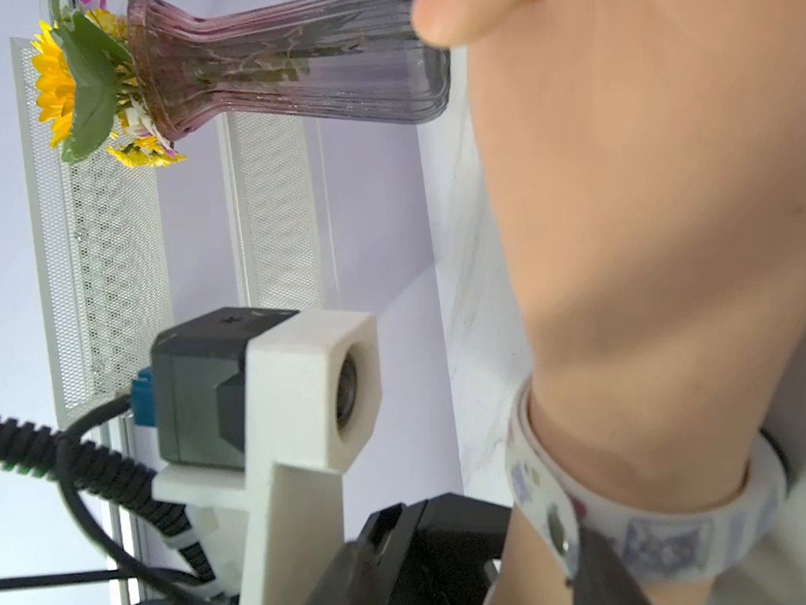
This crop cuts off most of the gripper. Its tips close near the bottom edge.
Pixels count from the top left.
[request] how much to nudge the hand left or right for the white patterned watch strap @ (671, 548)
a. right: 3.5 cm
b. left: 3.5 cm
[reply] a
